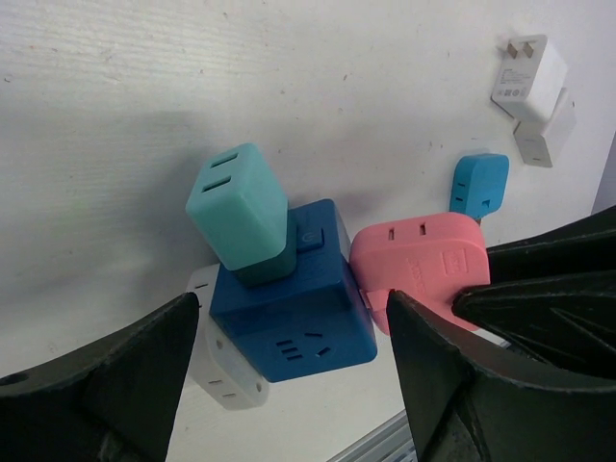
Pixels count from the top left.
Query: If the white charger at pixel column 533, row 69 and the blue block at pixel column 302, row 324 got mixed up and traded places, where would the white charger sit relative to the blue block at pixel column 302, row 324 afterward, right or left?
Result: left
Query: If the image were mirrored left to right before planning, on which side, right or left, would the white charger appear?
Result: left
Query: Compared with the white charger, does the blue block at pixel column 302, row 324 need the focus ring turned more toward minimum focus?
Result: yes
